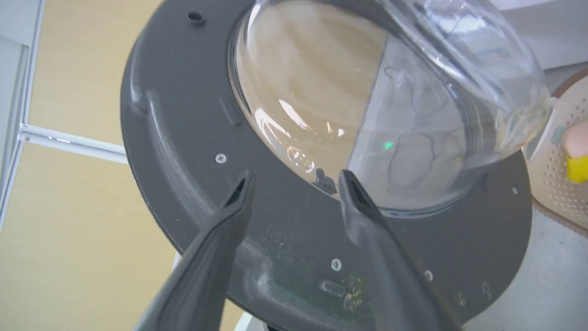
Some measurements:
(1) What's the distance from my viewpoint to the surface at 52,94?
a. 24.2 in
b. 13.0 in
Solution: a. 24.2 in
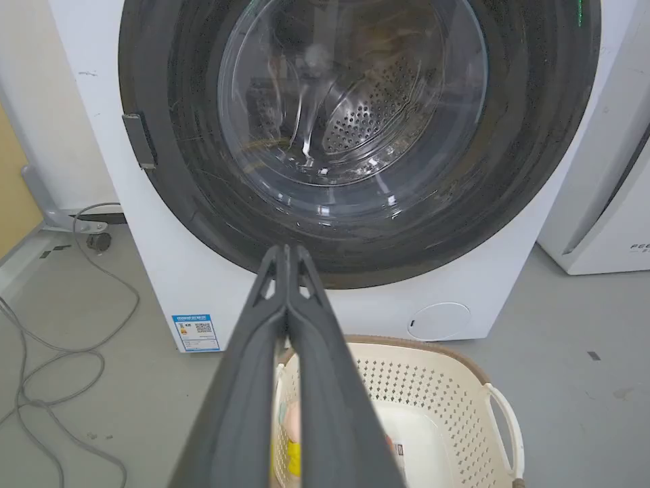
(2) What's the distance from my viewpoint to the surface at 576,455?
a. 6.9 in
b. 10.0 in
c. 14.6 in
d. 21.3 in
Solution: d. 21.3 in
